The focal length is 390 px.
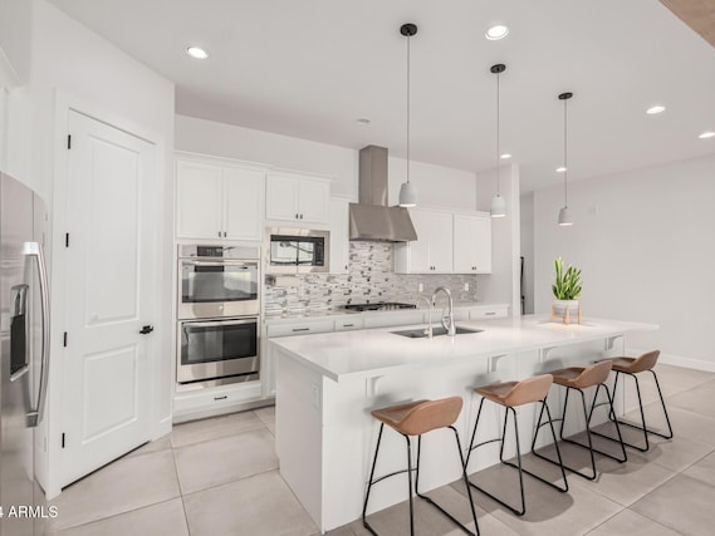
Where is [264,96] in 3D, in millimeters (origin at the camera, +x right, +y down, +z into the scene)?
(-824, -1536, 3537)

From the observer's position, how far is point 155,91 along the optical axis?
315 cm

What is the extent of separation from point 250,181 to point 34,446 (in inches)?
106

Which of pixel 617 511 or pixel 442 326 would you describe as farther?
pixel 442 326

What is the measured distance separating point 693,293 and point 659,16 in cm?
444

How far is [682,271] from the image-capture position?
531 centimetres

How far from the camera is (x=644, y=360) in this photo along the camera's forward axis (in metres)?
2.97

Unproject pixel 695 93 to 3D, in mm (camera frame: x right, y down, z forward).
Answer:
(2915, -1505, 3285)

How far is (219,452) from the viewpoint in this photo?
9.79ft

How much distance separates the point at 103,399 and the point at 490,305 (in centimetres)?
448

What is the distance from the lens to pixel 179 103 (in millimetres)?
3728

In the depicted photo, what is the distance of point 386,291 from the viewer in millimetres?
5290

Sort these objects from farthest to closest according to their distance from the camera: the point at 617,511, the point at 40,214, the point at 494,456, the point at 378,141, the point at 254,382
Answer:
1. the point at 378,141
2. the point at 254,382
3. the point at 494,456
4. the point at 617,511
5. the point at 40,214

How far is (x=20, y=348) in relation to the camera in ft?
4.99

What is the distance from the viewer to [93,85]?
2680mm

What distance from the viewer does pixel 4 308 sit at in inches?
52.2

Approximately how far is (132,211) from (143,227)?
0.48 feet

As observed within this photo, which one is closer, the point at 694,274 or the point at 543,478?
the point at 543,478

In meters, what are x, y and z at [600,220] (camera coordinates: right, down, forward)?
(3.94, -0.77, 6.24)

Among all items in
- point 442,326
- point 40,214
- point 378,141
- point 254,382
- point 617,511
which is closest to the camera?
point 40,214

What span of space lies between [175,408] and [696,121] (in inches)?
226

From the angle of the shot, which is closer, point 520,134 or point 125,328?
point 125,328

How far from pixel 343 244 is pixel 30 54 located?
299cm
